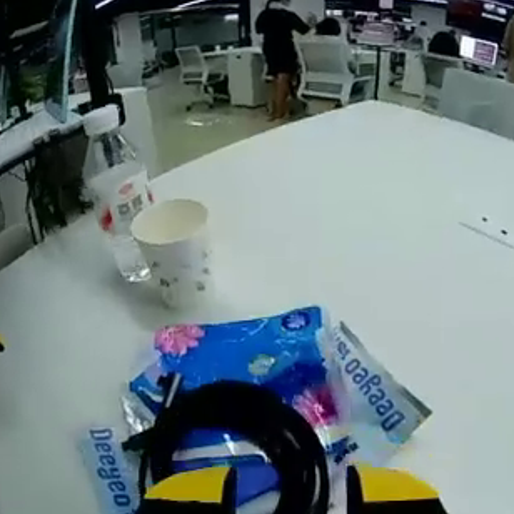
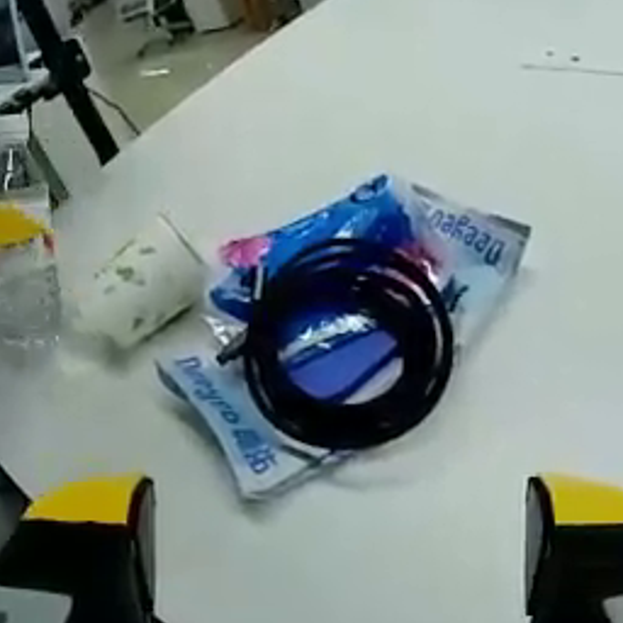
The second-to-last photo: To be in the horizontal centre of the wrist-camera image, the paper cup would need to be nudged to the right.
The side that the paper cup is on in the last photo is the left.
